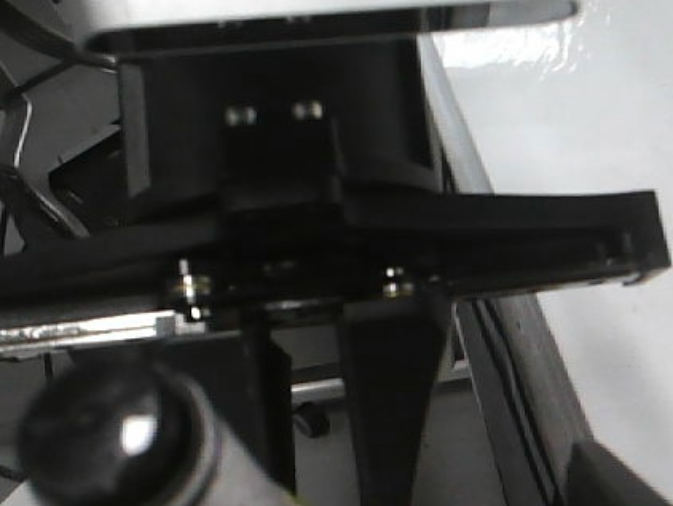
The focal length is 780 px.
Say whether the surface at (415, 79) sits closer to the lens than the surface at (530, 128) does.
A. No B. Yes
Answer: B. Yes
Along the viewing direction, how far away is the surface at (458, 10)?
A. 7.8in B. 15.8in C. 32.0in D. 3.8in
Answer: D. 3.8in
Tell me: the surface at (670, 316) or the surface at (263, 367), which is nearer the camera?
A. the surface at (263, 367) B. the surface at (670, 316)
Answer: A. the surface at (263, 367)
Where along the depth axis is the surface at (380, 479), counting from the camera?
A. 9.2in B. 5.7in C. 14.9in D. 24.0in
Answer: B. 5.7in
